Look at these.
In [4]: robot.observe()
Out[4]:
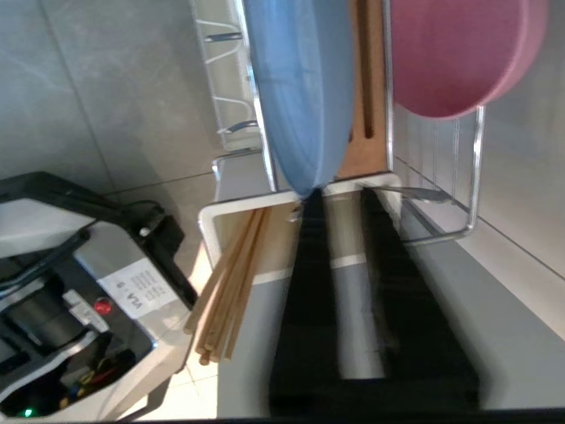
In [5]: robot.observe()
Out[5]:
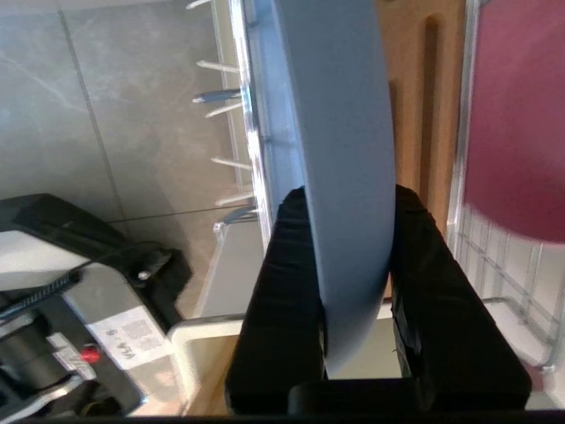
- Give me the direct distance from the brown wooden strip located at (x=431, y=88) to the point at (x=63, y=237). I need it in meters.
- 0.574 m
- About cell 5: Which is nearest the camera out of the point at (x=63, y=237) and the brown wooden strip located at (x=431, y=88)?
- the brown wooden strip located at (x=431, y=88)
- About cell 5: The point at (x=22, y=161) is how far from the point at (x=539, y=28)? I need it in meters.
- 0.863 m
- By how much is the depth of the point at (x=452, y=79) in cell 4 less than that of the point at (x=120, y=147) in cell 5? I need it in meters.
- 0.490 m
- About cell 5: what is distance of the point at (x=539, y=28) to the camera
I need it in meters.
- 0.172 m
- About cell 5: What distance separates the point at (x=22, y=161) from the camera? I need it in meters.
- 0.775 m
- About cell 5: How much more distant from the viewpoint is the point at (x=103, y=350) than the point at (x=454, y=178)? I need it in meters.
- 0.450 m
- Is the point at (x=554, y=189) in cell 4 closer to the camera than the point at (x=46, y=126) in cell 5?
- yes
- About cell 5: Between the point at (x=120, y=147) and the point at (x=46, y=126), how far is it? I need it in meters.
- 0.136 m
